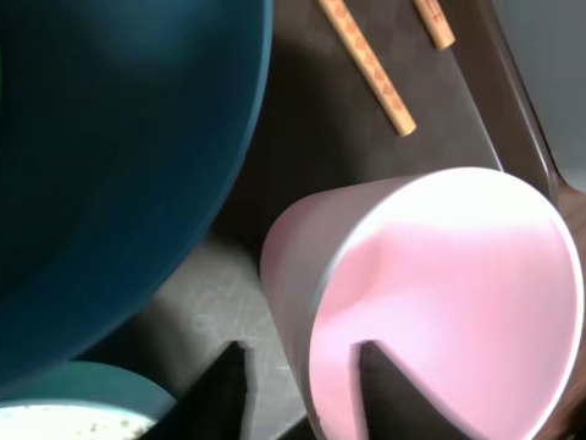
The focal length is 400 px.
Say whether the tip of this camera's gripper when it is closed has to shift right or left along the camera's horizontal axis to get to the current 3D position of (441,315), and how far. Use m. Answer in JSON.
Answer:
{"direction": "right", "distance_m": 0.048}

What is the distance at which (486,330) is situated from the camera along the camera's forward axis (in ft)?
0.375

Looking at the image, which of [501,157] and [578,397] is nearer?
[501,157]

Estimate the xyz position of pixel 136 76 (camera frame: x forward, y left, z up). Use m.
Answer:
(0.131, 0.052, 0.047)

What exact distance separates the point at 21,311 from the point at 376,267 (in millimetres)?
119

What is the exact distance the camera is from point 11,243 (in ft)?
0.416

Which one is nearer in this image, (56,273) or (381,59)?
(56,273)

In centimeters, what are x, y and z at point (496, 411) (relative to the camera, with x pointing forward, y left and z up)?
(10.2, -5.3, -5.0)

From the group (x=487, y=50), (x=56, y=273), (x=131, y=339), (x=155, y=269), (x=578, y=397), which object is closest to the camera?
(x=155, y=269)

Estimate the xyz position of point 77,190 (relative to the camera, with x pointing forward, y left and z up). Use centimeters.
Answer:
(13.2, 7.1, 1.0)

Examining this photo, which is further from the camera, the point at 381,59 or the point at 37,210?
the point at 381,59

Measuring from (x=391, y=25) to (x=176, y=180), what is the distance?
0.111 m

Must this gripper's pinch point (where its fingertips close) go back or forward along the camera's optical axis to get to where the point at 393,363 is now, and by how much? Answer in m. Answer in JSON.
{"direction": "back", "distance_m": 0.018}

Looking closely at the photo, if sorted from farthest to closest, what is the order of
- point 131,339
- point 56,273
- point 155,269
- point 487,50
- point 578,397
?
point 578,397
point 487,50
point 131,339
point 56,273
point 155,269

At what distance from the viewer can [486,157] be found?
7.19 inches

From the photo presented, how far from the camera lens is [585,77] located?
15.9 cm

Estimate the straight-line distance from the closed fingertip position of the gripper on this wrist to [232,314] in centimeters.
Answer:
6.5

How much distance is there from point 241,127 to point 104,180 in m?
0.061

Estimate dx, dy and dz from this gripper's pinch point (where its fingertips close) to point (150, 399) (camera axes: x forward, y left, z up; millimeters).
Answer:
(25, 44, -21)

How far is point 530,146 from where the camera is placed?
182 mm

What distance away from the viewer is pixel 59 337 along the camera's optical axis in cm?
9.4

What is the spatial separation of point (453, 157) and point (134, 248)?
139 mm

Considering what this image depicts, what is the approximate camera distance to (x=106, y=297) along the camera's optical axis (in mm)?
100

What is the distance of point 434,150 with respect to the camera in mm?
174

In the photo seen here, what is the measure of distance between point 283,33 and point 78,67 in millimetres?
72

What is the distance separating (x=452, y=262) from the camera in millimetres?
127

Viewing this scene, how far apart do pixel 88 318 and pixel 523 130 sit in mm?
188
